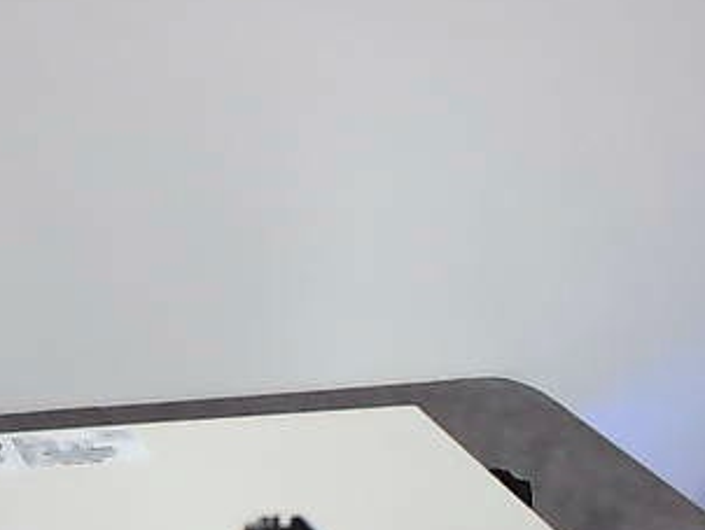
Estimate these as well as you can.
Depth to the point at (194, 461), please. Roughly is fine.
approximately 0.48 m
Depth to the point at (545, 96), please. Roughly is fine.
approximately 1.06 m
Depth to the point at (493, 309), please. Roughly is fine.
approximately 1.15 m
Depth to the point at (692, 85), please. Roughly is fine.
approximately 1.20 m
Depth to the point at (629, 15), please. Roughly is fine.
approximately 1.08 m
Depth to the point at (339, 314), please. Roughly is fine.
approximately 1.01 m
